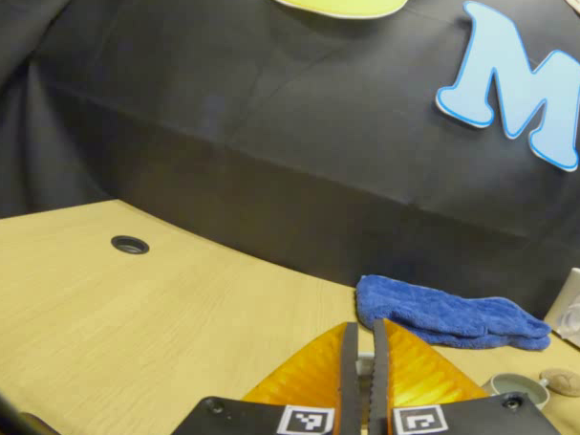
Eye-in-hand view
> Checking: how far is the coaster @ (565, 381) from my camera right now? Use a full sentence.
The coaster @ (565, 381) sits 226mm from the camera.
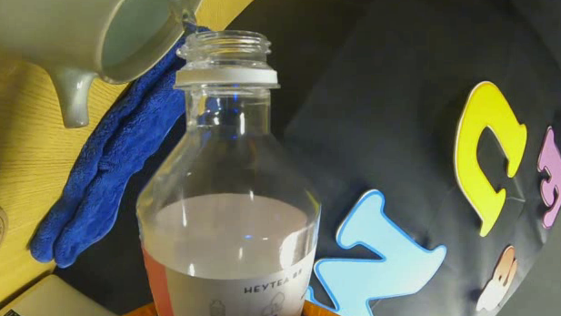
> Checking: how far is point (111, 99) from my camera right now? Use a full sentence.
Point (111, 99) sits 238mm from the camera.
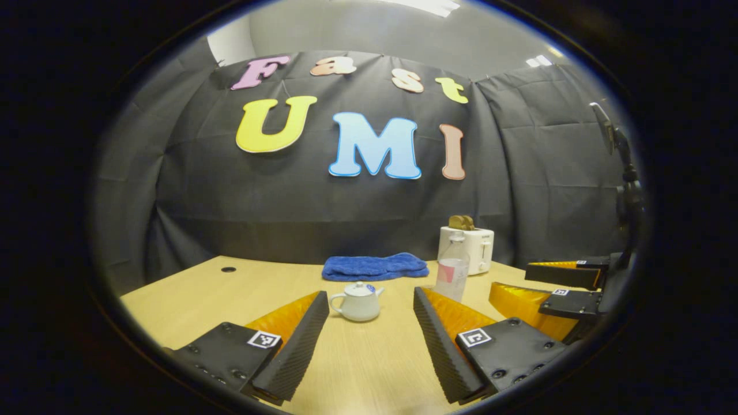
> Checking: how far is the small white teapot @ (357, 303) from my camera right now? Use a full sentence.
The small white teapot @ (357, 303) sits 310mm from the camera.
